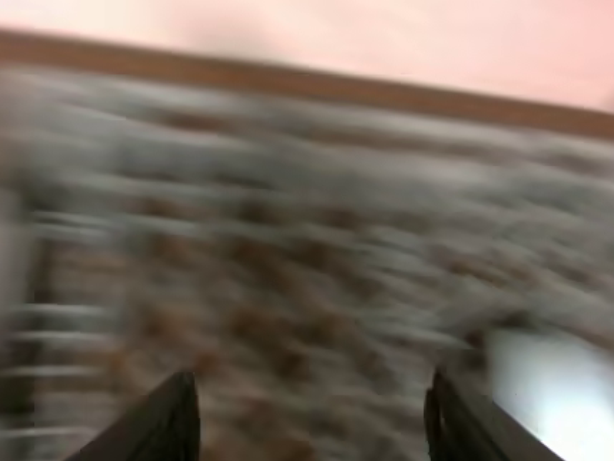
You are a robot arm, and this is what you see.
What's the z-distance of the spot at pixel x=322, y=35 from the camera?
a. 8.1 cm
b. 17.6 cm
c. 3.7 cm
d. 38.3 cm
d. 38.3 cm
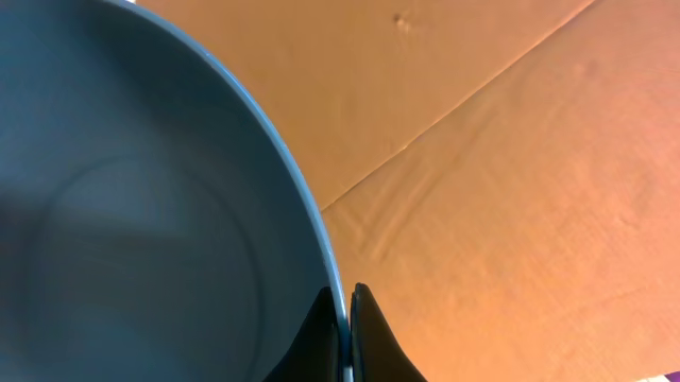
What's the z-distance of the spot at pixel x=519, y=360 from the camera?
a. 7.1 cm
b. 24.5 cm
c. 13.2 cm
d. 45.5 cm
d. 45.5 cm
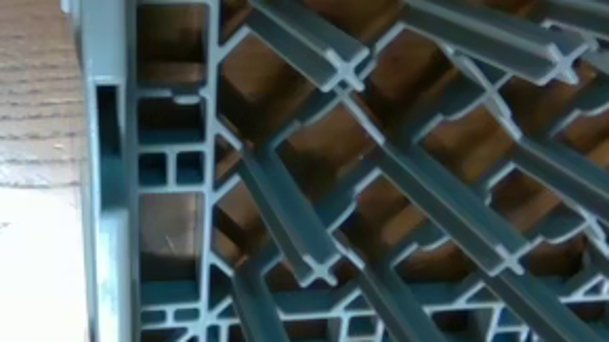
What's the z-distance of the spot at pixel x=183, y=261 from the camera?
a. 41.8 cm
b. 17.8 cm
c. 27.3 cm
c. 27.3 cm
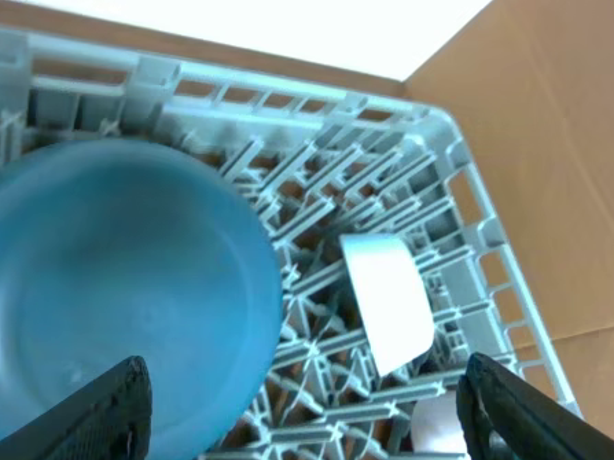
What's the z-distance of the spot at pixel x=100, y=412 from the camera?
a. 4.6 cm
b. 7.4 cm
b. 7.4 cm
